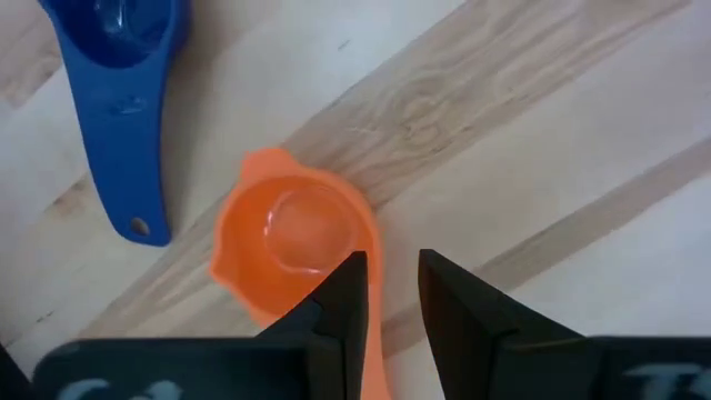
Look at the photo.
Estimate the sideways and vertical offset of the blue cup at (x=120, y=67) from the gripper's line of sight. Use millimetres. Roughly is fine. Leave out the unit. Count left and up as positive. 104, 58
fingertips to the blue cup at (x=120, y=67), forward component along the tool axis only (millimetres)? Roughly is fine. Leave out the unit. 53
left shift needed to align gripper with the orange measuring cup at (x=291, y=240)? Write 1 for yes and 0 for no. 1
Tool tip moves 30mm along its heading. Still short of the orange measuring cup at (x=291, y=240) afterwards? Write 1 for yes and 0 for no. 1
